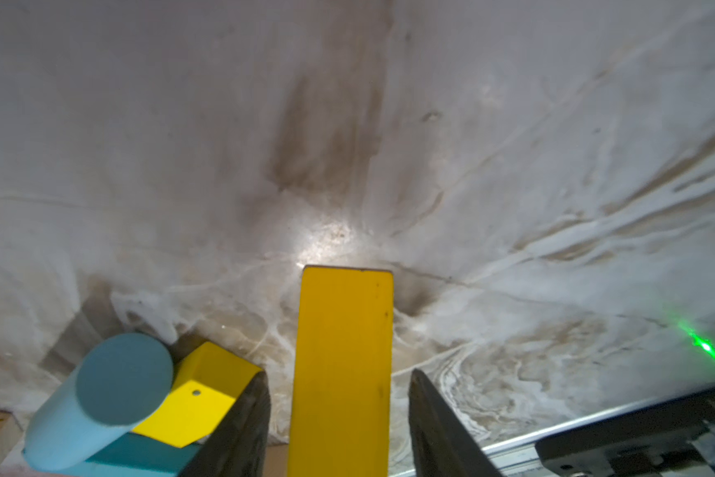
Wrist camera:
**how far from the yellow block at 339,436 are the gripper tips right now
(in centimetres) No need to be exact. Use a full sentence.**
The gap from the gripper tips to the yellow block at 339,436 is around 2 centimetres.

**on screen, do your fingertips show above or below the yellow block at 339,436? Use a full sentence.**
The fingertips appear above the yellow block at 339,436 in the photo.

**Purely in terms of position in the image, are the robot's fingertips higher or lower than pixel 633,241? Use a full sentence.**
In the image, the robot's fingertips appear lower than pixel 633,241.

